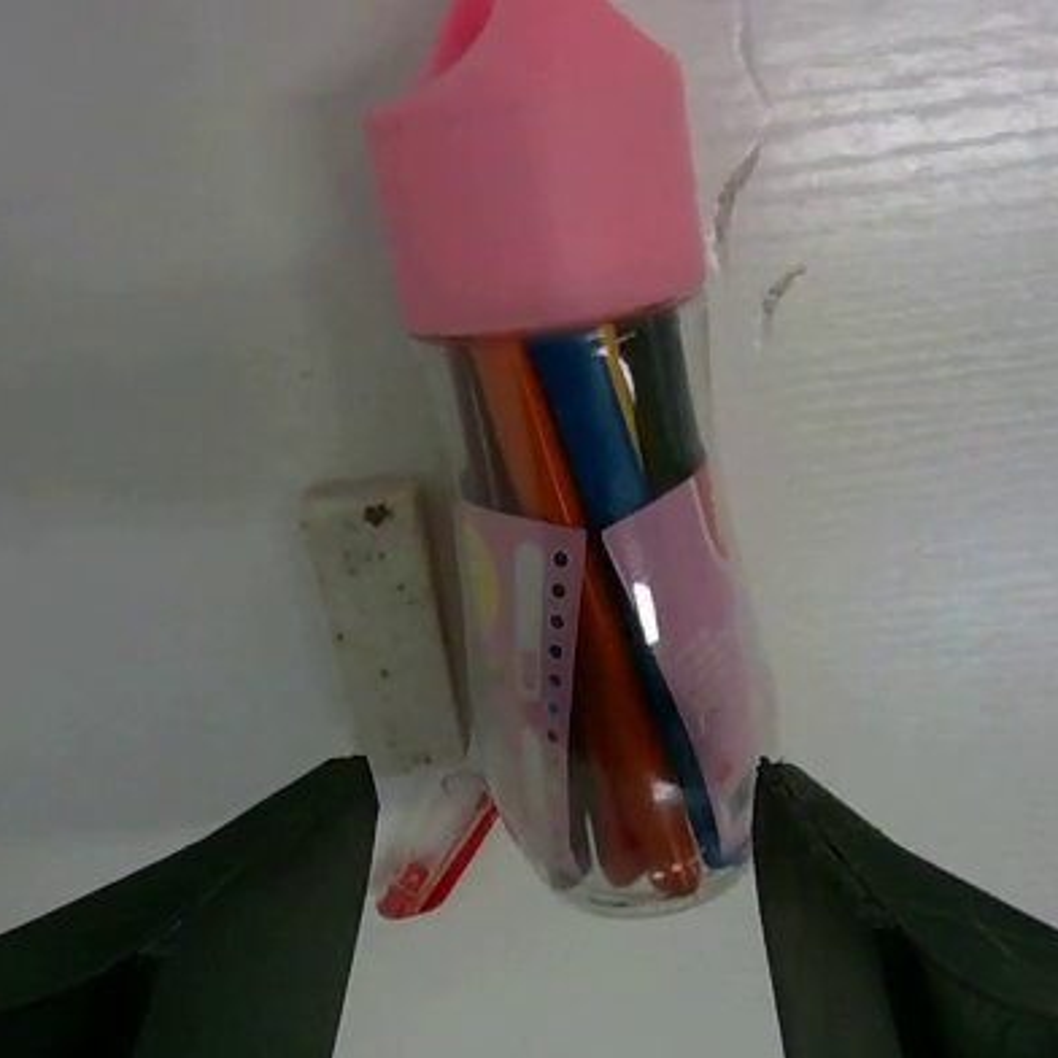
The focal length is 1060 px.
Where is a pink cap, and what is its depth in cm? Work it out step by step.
Location: (533, 163)
Endpoints: (378, 180), (689, 142)
Size in the image = sqrt((689 - 378)^2 + (180 - 142)^2) = 313 px
Real size ≈ 4.1 cm
Distance = focal length * real size / size in the image = 1060 * 4.1 / 313 = 13.9 cm
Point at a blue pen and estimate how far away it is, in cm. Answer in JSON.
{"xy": [570, 363], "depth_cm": 13.8}
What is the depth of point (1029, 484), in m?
0.187
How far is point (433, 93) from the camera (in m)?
0.128
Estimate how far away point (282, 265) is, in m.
0.166
